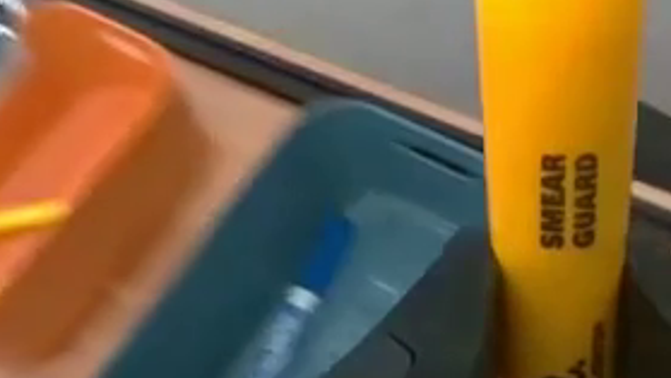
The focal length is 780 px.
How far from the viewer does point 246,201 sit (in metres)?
0.408

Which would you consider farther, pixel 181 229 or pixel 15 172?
pixel 15 172

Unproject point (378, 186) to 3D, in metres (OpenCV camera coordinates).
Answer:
(0.026, -0.002, 0.449)

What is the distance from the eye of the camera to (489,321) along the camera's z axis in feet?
0.249

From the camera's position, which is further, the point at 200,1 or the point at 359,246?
the point at 200,1

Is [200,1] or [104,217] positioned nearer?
[104,217]

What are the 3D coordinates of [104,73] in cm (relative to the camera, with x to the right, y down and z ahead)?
(-15.2, -7.9, 55.6)

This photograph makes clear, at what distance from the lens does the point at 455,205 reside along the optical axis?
420 millimetres

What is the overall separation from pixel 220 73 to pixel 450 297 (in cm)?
48.8

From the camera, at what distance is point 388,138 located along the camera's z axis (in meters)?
0.407

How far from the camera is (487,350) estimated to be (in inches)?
2.85

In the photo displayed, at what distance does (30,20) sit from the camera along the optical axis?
1.726 feet

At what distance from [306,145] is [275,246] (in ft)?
0.188

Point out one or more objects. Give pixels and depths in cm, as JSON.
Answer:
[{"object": "yellow marker", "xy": [561, 174], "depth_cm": 8.2}]

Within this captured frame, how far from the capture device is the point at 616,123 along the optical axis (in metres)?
0.081

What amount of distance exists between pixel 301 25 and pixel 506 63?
173.2 cm

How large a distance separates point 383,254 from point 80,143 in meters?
0.240

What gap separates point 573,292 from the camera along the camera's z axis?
0.087 metres
